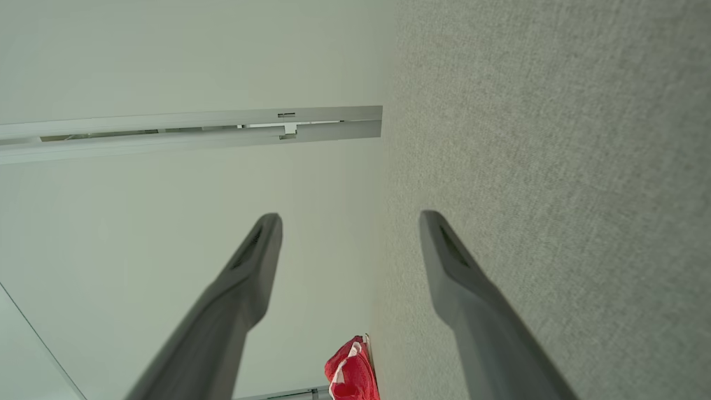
Q: Which object lies further away from the lens, pixel (447, 363) or pixel (217, 312)?
A: pixel (447, 363)
Q: Estimate the true distance between pixel (274, 52) and pixel (486, 200). I need it in mm.
A: 586 millimetres
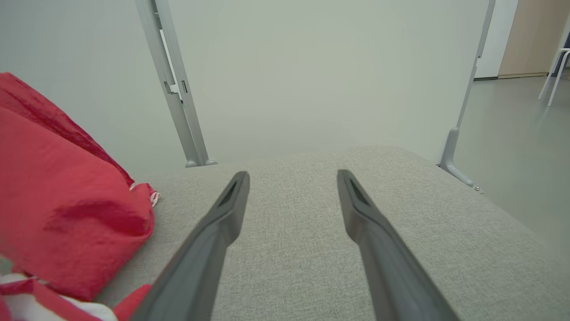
Q: Which object lies further away from the lens, pixel (457, 112) or pixel (261, 170)?
A: pixel (457, 112)
Q: Estimate the true distance between pixel (137, 119) and pixel (162, 95). I need it in mm.
A: 116 millimetres
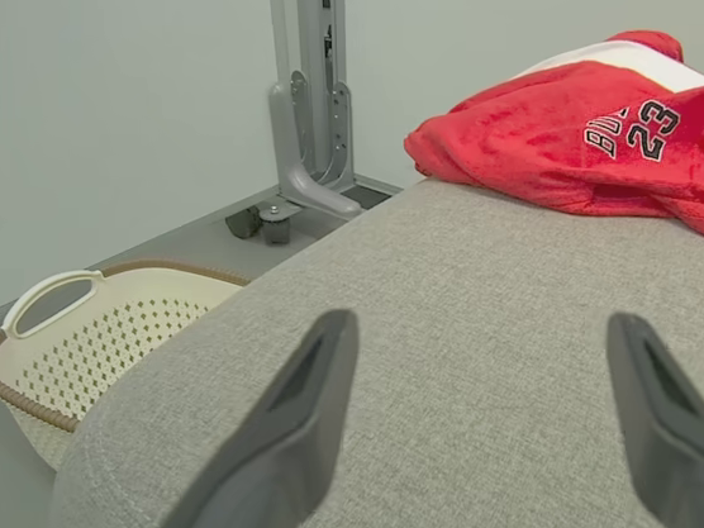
Q: Which object lies further away from the lens, pixel (295, 157) or pixel (693, 131)?
A: pixel (295, 157)
Q: Estimate the true distance between pixel (295, 157) and pixel (650, 146). I need it in mm.
A: 724 millimetres
